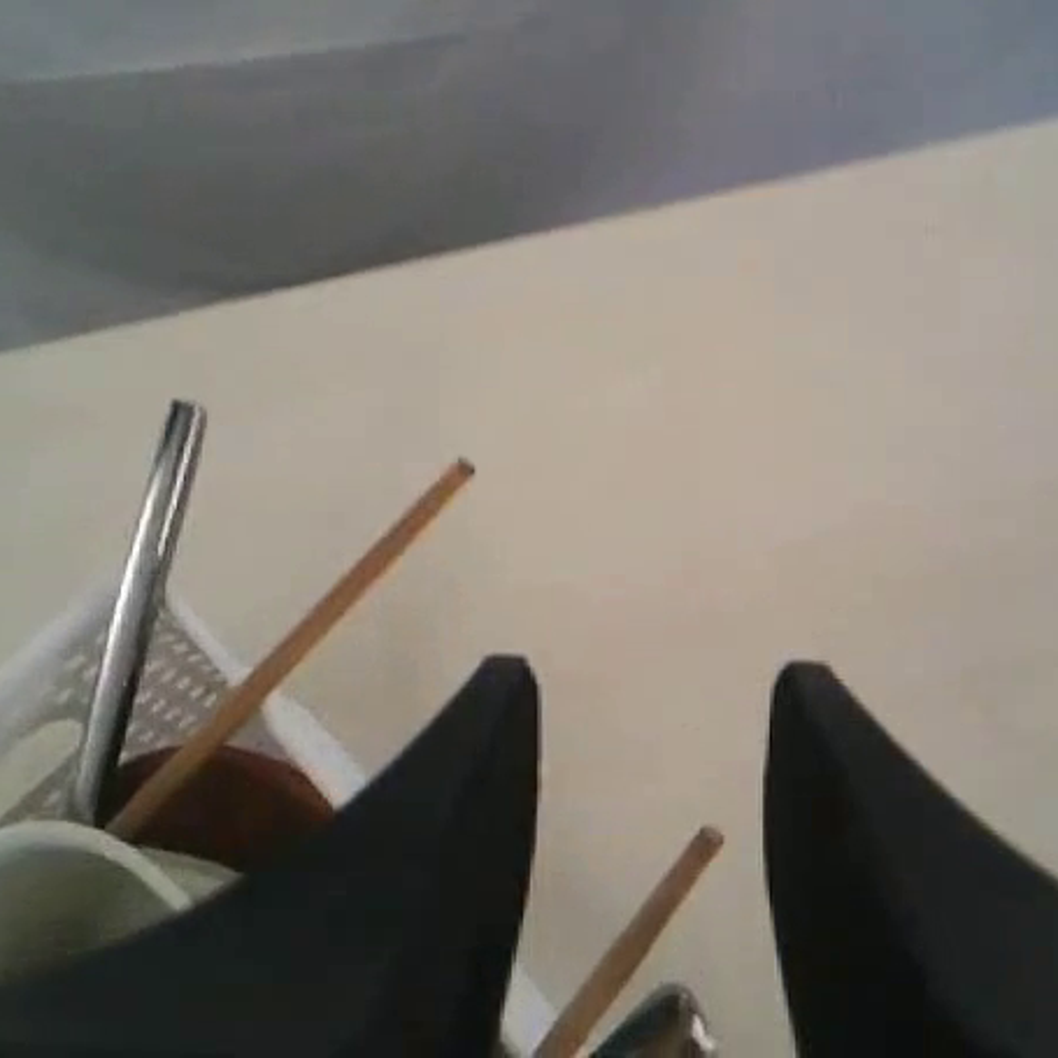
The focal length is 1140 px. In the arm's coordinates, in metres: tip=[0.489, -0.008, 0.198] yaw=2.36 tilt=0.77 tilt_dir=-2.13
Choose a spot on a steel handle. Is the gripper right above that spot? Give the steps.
Steel handle: at (140, 582)
Spot straight below the gripper: (773, 868)
Error right in the picture ≈ -0.148 m
Error up in the picture ≈ 0.061 m
Picture right, in the arm's axes = (cos(yaw), sin(yaw)) = (cos(2.36), sin(2.36)) = (-0.710, 0.704)
Picture up, in the arm's axes = (-sin(yaw), cos(yaw)) = (-0.704, -0.710)
Move = error right × picture right + error up × picture up = -0.148 × (-0.710, 0.704) + 0.061 × (-0.704, -0.710) = (0.062, -0.148) m
New position = tip + move = (0.489, -0.008) + (0.062, -0.148) = (0.551, -0.156) m
Distance to move = √(0.062² + (-0.148)²) = 0.160 m
Lined up (within 0.02 m)? 0.160 ≥ 0.02, so no
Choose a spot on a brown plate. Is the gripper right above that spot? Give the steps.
Brown plate: at (233, 791)
Spot straight below the gripper: (773, 868)
Error right in the picture ≈ -0.127 m
Error up in the picture ≈ 0.014 m
Picture right, in the arm's axes = (cos(yaw), sin(yaw)) = (cos(2.36), sin(2.36)) = (-0.710, 0.704)
Picture up, in the arm's axes = (-sin(yaw), cos(yaw)) = (-0.704, -0.710)
Move = error right × picture right + error up × picture up = -0.127 × (-0.710, 0.704) + 0.014 × (-0.704, -0.710) = (0.080, -0.099) m
New position = tip + move = (0.489, -0.008) + (0.080, -0.099) = (0.569, -0.107) m
Distance to move = √(0.080² + (-0.099)²) = 0.127 m
Lined up (within 0.02 m)? 0.127 ≥ 0.02, so no
